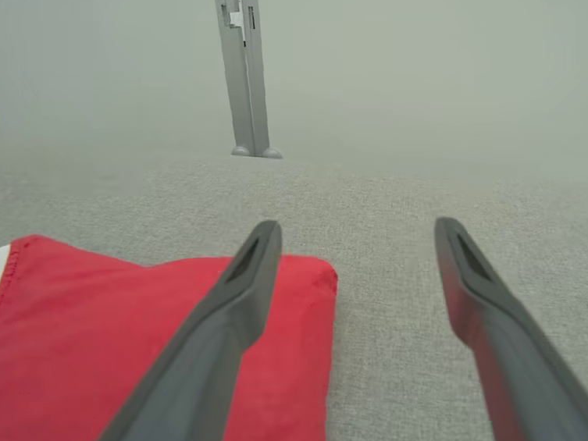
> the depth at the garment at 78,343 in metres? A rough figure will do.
about 0.22 metres
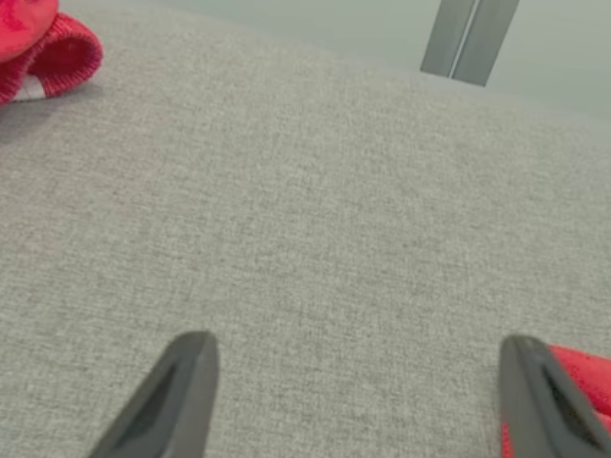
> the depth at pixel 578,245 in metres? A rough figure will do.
about 0.29 metres
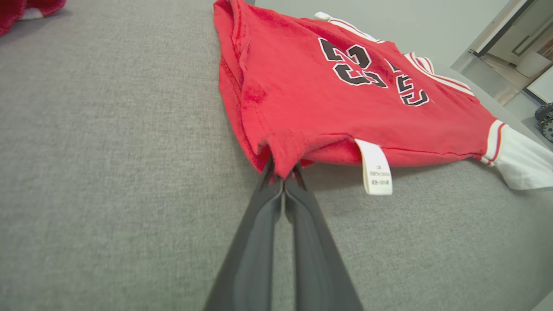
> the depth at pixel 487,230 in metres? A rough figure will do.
about 0.19 metres
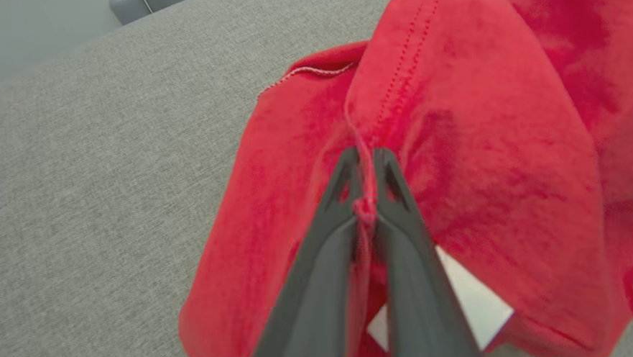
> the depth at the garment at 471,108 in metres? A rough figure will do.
about 0.09 metres
